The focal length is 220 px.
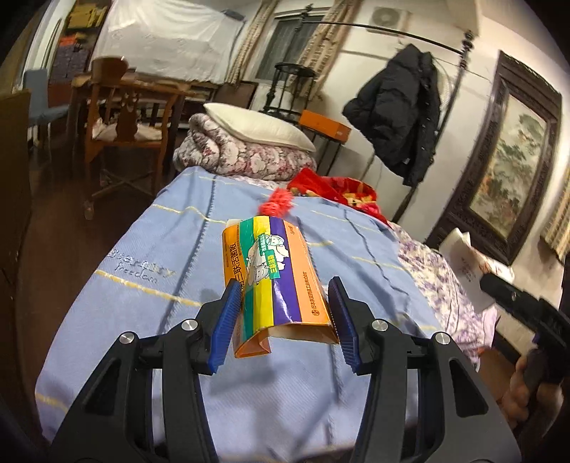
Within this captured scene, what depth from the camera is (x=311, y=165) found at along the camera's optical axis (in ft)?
4.547

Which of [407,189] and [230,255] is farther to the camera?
[407,189]

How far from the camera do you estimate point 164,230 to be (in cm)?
26.1

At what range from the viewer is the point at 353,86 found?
1.481 metres

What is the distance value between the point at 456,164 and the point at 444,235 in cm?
48.5

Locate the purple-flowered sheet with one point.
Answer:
(438, 281)

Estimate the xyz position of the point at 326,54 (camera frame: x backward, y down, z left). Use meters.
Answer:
(-1.494, -1.572, -0.367)

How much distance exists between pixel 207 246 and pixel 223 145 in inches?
31.24

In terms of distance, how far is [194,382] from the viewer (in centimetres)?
4.9

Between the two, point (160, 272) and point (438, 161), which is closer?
point (160, 272)

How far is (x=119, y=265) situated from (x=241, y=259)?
0.163 metres

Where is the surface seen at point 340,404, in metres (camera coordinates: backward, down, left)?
(-0.145, 0.159, -0.049)

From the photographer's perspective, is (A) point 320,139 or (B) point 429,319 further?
(A) point 320,139

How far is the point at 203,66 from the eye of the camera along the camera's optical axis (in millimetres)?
2318

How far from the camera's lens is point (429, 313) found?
288mm

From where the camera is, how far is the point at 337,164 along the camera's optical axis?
1.720 m

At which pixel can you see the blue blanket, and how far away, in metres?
[149, 313], 0.161 metres

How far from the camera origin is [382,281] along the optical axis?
32.4cm

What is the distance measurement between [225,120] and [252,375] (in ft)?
3.569
